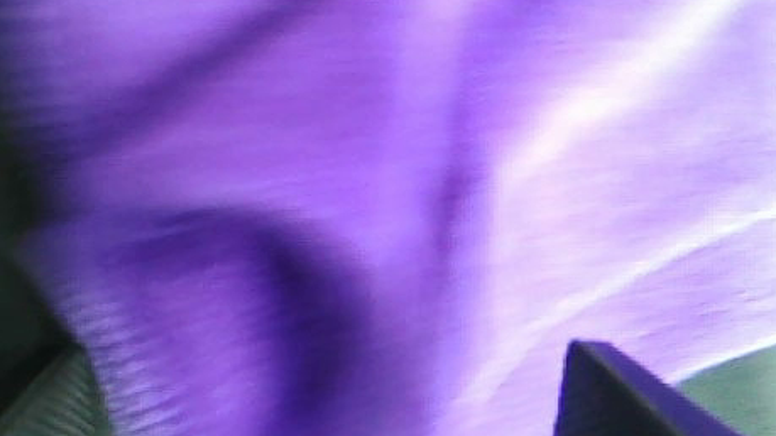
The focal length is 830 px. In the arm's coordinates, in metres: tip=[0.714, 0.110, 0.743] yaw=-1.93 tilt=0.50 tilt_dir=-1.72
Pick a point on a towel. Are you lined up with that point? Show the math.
Towel: pixel (355, 44)
Spot straight below the gripper: (299, 383)
Gap right in the image ≈ 0.008 m
Gap up in the image ≈ 0.051 m
Image right, in the arm's axes = (cos(yaw), sin(yaw)) = (cos(-1.93), sin(-1.93)) = (-0.352, -0.936)
Image up, in the arm's axes = (-sin(yaw), cos(yaw)) = (0.936, -0.352)
Move = gap right × image right + gap up × image up = 0.008 × (-0.352, -0.936) + 0.051 × (0.936, -0.352) = (0.045, -0.025) m
Target = tip + move = (0.714, 0.110) + (0.045, -0.025) = (0.759, 0.085) m
Length of the move = √(0.045² + (-0.025)²) = 0.051 m
Lined up (within 0.02 m)? 0.051 ≥ 0.02, so no
